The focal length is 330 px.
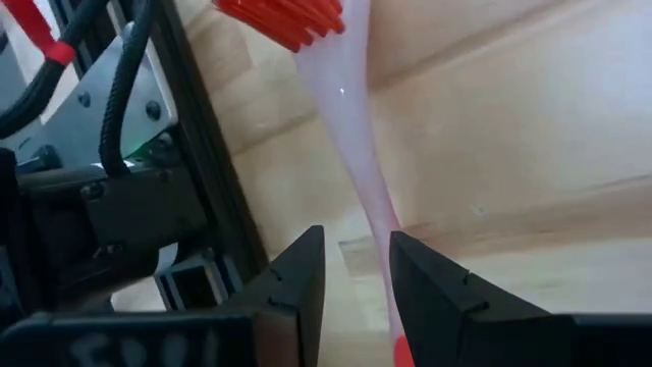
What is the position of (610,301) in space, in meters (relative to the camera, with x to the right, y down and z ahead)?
(0.092, 0.037, 0.107)

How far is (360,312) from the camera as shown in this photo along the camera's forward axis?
15.1 centimetres

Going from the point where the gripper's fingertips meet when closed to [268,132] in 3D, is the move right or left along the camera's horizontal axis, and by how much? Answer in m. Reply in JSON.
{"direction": "left", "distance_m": 0.038}

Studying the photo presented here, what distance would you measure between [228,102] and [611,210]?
0.15 metres

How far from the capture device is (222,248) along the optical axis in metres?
0.16

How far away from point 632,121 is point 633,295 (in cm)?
5.5

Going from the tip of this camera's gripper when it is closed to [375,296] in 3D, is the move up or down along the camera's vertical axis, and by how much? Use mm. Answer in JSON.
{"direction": "down", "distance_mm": 29}

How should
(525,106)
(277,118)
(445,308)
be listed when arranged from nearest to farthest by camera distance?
1. (445,308)
2. (525,106)
3. (277,118)

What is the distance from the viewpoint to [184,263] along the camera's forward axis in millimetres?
171

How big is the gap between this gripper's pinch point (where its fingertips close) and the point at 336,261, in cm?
4.5

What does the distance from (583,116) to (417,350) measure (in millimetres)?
85

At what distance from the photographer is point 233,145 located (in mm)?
164

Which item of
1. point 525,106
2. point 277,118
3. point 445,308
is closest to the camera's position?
point 445,308

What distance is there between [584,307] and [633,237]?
0.093 ft

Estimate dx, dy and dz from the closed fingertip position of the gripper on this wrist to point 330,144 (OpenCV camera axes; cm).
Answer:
(-0.9, -3.7, 3.0)

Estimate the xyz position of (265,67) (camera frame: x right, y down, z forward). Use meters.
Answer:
(-0.028, -0.052, 0.145)

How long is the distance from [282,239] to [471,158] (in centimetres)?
9.4

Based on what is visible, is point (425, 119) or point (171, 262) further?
point (171, 262)

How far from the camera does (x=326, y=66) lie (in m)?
0.12

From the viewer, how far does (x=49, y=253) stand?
0.357 feet

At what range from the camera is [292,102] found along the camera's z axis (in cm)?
14.3

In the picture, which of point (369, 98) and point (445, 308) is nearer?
point (445, 308)

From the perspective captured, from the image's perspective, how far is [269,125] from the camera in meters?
0.15

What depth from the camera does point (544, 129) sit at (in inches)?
4.11

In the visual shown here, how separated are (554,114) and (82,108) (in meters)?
0.20

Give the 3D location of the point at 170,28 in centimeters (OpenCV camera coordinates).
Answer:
(-7.5, -7.5, 15.5)

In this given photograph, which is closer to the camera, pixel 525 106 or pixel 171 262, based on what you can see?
pixel 525 106
